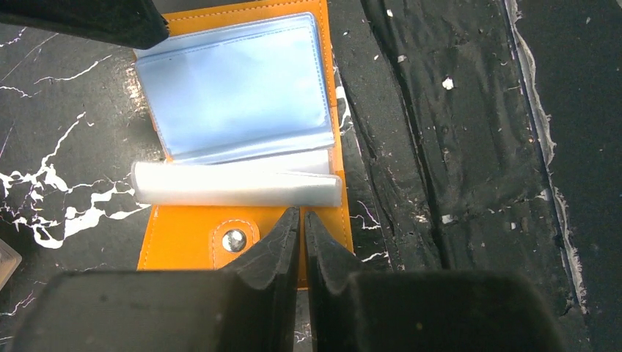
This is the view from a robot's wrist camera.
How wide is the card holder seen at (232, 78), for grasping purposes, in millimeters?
about 94 millimeters

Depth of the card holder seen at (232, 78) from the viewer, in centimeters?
about 16.3 centimeters

